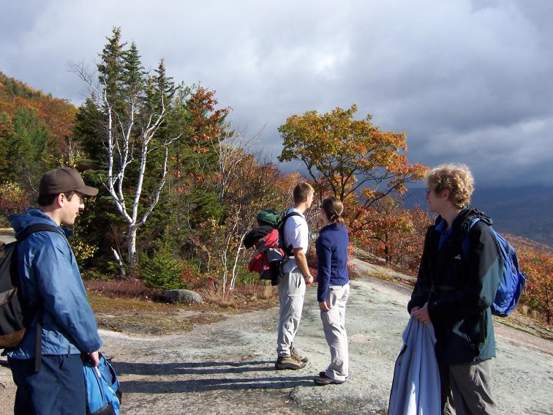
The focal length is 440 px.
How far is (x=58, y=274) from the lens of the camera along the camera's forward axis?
2.18 metres

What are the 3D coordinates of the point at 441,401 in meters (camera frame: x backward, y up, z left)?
(-2.73, -1.19, -1.01)

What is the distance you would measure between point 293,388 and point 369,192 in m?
16.6

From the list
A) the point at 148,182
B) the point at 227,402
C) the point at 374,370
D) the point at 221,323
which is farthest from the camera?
the point at 148,182

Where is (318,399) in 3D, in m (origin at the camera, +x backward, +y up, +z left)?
(-4.01, -1.73, -0.38)

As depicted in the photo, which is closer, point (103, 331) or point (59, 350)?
point (59, 350)

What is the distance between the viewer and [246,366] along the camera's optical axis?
500 centimetres

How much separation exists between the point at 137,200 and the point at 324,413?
529 inches

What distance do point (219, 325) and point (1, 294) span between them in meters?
5.96

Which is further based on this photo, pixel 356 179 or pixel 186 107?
pixel 186 107

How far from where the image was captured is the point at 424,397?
2651 mm

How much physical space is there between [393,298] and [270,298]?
365 centimetres

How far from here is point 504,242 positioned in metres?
2.61

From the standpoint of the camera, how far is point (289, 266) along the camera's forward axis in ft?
14.9

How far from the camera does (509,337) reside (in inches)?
370

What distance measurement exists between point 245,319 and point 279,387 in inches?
174

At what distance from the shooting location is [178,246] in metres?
16.1

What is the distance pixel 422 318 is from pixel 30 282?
7.19 ft

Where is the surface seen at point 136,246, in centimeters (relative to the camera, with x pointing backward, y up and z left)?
(-1685, -148, 533)

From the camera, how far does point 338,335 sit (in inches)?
166

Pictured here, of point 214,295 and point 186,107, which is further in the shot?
point 186,107

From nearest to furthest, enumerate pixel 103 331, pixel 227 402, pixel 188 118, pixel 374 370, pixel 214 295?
pixel 227 402 → pixel 374 370 → pixel 103 331 → pixel 214 295 → pixel 188 118

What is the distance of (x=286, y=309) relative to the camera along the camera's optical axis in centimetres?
455
